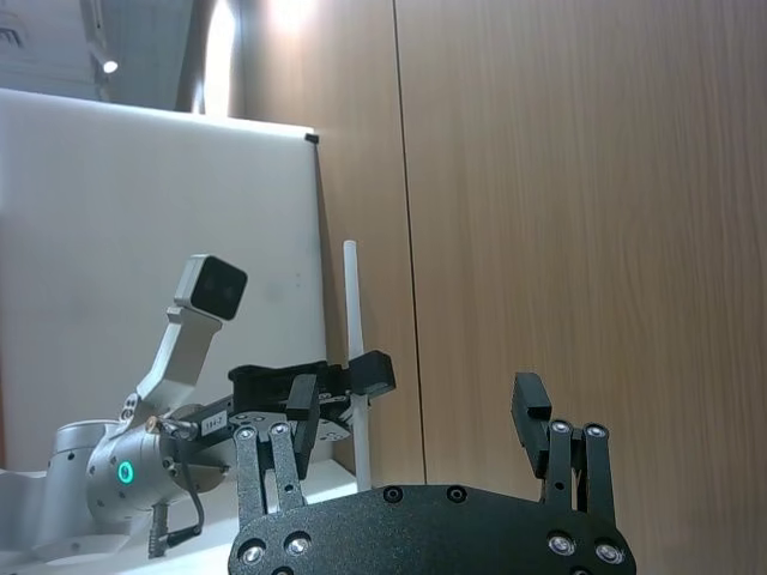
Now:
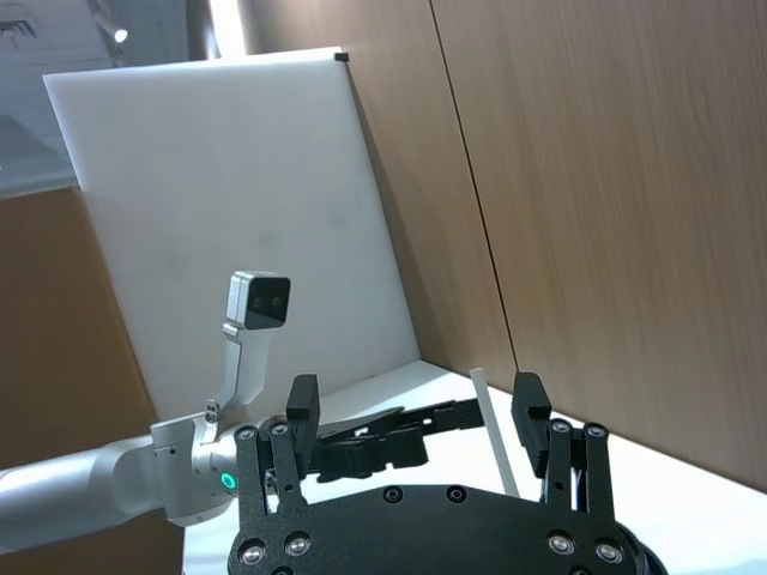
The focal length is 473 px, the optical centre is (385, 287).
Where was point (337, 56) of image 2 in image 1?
[308, 137]
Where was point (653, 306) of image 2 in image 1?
hidden
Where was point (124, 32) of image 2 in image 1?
[114, 65]
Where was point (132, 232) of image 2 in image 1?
[40, 267]
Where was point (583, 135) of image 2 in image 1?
[521, 272]
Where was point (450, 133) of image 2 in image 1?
[398, 236]
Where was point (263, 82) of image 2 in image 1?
[226, 144]
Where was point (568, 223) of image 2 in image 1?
[496, 355]
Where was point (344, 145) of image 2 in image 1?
[296, 222]
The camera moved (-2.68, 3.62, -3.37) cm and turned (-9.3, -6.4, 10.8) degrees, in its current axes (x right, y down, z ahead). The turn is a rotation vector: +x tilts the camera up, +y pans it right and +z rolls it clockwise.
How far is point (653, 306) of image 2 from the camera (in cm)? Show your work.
Same point in image 1: hidden, so can't triangulate
Depth by eye ≈ 46.3 cm
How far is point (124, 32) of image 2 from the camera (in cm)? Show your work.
Same point in image 1: (114, 65)
Lens distortion: small
Corrected for the turn = (114, 65) rotated by (9.3, 6.4, -10.8) degrees = (117, 35)
Parallax in x = 117 - 124 = -7 px, too small to triangulate
Depth by eye ≈ 316.4 cm
